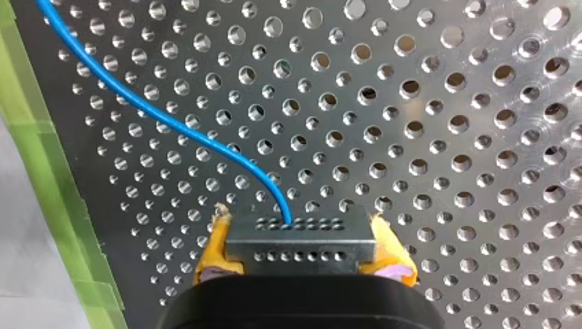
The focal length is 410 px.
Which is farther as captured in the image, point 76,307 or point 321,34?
point 76,307

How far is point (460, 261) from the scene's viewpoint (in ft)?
0.745

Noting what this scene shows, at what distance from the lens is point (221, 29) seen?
21.0 centimetres

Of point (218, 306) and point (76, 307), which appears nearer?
point (218, 306)

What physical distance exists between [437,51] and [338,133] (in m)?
0.063

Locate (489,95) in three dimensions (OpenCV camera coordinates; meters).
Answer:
(0.089, -0.037, 0.189)

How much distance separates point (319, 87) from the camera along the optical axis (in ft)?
0.685

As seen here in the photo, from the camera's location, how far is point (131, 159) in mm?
261

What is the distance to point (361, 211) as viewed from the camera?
122mm

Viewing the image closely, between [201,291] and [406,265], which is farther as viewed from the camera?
[406,265]

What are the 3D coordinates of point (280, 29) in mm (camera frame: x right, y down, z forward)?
(-6, -72, 203)

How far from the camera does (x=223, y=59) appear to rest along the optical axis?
219 millimetres

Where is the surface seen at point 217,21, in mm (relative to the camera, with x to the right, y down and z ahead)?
(-38, -78, 209)

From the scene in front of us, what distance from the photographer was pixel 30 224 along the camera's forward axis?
31.9 centimetres

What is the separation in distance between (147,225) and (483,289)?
21.3 cm

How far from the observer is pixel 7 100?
26.9 cm

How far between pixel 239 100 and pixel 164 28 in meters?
0.054

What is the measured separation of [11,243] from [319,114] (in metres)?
0.289

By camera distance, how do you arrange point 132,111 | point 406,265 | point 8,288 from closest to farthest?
1. point 406,265
2. point 132,111
3. point 8,288

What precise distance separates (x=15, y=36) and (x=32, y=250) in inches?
6.80

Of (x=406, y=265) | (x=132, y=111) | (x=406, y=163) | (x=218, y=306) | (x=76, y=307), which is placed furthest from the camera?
(x=76, y=307)

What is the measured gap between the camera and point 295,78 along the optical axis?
210 millimetres

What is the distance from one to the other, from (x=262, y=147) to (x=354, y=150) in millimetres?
52
